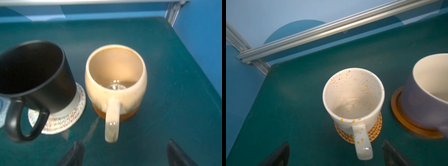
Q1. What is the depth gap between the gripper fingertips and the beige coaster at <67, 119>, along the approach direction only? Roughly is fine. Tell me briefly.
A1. That'd be 0.09 m.

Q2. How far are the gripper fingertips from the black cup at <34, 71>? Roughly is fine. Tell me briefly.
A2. Close to 0.19 m.

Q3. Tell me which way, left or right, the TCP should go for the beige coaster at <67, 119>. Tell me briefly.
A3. Going by the photo, left.

